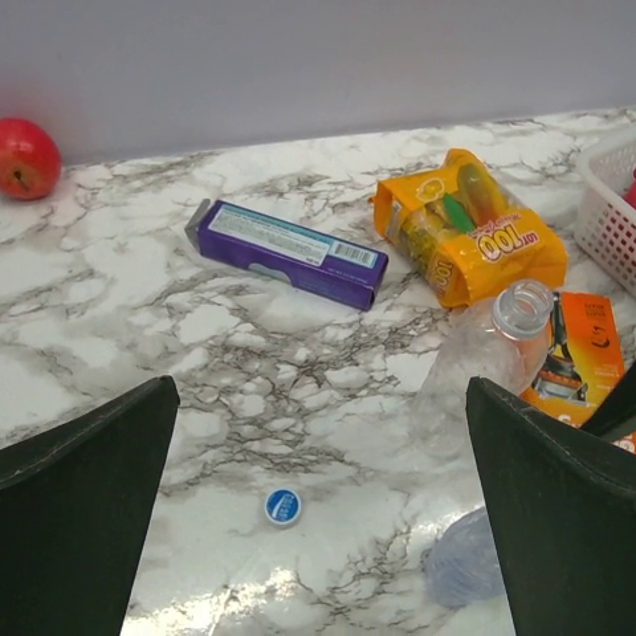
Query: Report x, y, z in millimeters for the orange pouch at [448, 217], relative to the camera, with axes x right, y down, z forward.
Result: 106, -105, 512
